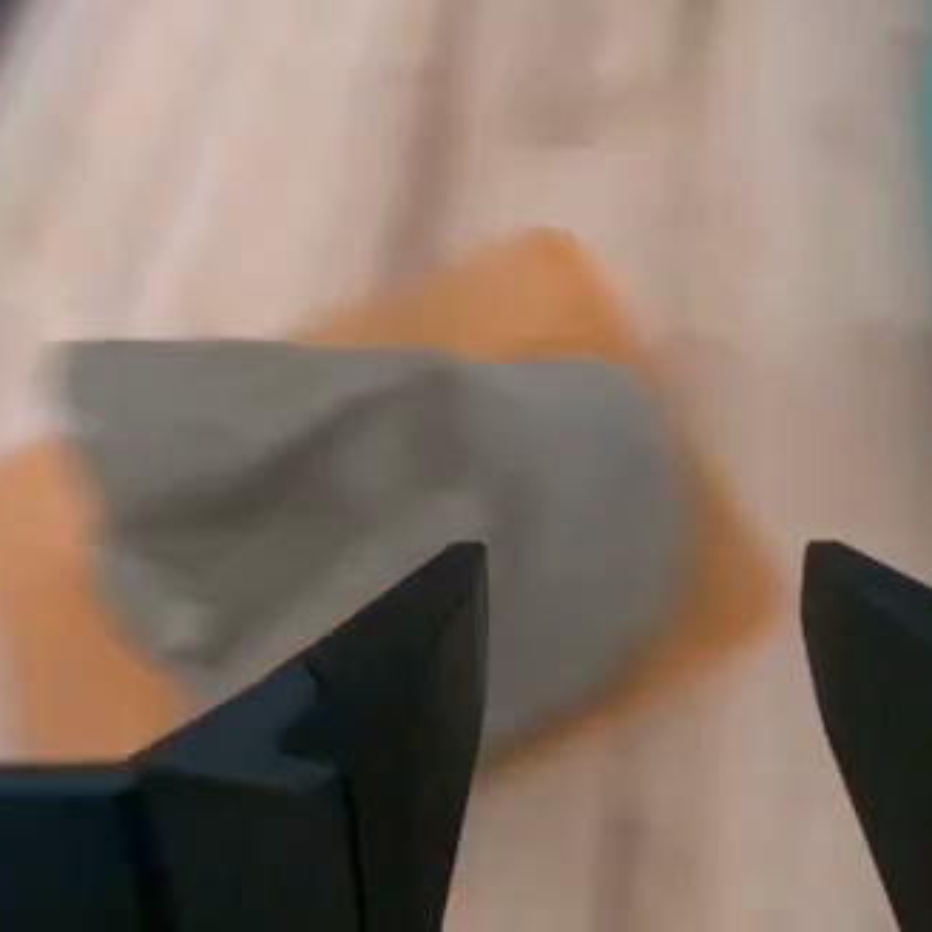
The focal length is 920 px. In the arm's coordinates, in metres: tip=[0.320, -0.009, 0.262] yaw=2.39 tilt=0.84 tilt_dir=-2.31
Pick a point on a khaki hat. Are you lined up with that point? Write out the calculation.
Khaki hat: at (362, 524)
Spot straight below the gripper: (610, 819)
Offset right in the image: about -0.075 m
Offset up in the image: about 0.073 m
Image right, in the arm's axes = (cos(yaw), sin(yaw)) = (cos(2.39), sin(2.39)) = (-0.731, 0.683)
Image up, in the arm's axes = (-sin(yaw), cos(yaw)) = (-0.683, -0.731)
Move = offset right * image right + offset up * image up = -0.075 * (-0.731, 0.683) + 0.073 * (-0.683, -0.731) = (0.005, -0.105) m
New position = tip + move = (0.320, -0.009) + (0.005, -0.105) = (0.325, -0.114) m
Distance to move = sqrt(0.005^2 + (-0.105)^2) = 0.105 m
Lined up (within 0.02 m)? 0.105 >= 0.02, so no
